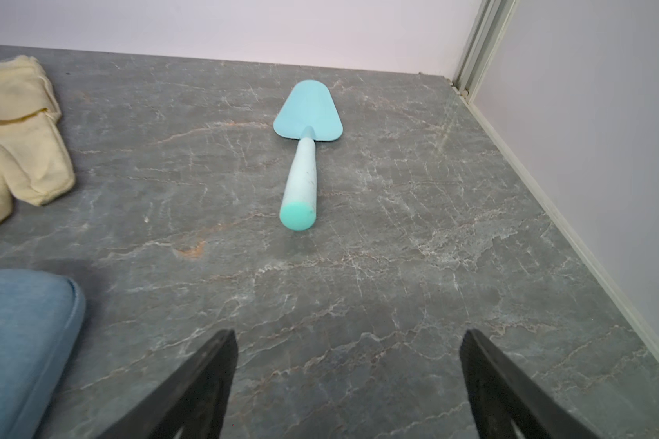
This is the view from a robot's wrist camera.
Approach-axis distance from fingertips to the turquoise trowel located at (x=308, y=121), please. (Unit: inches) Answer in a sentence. Only counting the approach direction, the turquoise trowel located at (x=308, y=121) is forward of the fingertip plane by 9.2 in.
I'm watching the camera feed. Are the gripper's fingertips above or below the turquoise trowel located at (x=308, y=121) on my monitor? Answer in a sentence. The gripper's fingertips appear below the turquoise trowel located at (x=308, y=121) in the camera image.
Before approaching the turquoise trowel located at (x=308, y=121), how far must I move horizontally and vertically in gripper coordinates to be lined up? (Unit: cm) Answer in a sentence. The alignment correction needed for the turquoise trowel located at (x=308, y=121) in the gripper frame is 4.2 cm left and 2.8 cm up.
